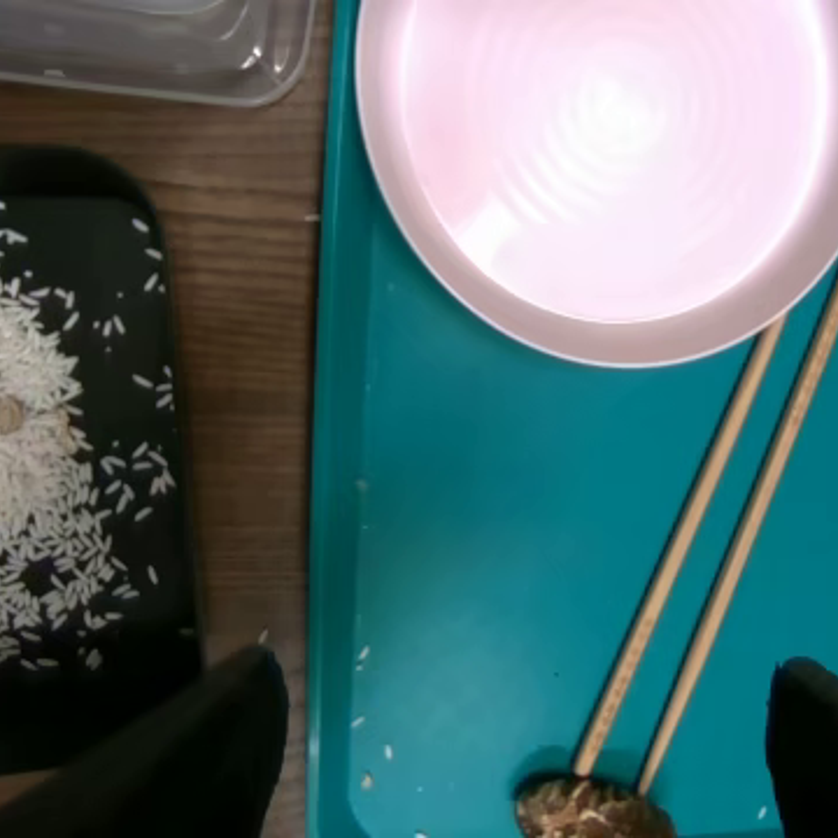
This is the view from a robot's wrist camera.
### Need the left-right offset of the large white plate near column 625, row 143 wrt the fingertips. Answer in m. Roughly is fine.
0.03 m to the right

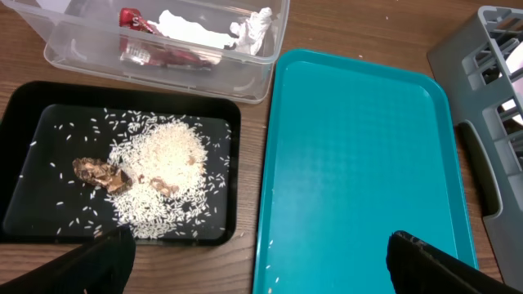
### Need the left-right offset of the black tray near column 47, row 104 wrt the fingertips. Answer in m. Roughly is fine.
0.28 m to the left

